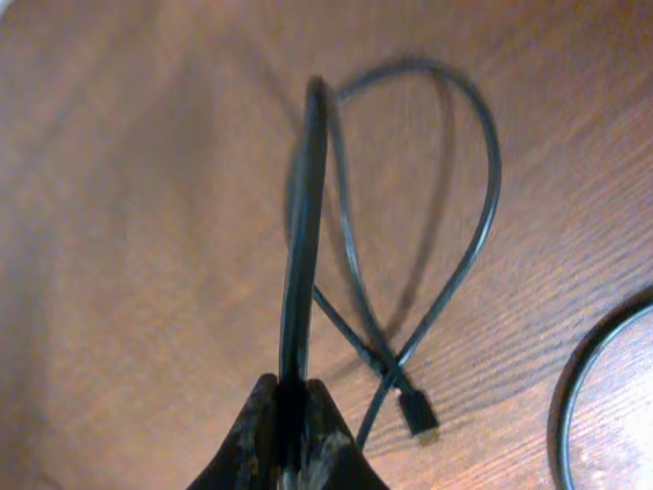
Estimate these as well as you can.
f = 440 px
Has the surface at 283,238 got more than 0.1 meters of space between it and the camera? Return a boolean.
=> true
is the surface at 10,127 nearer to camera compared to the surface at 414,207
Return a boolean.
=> false
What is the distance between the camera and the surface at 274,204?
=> 0.274 meters
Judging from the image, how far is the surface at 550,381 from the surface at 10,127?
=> 0.406 meters
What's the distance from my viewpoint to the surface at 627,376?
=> 0.233 meters
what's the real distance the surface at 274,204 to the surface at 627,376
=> 0.211 meters
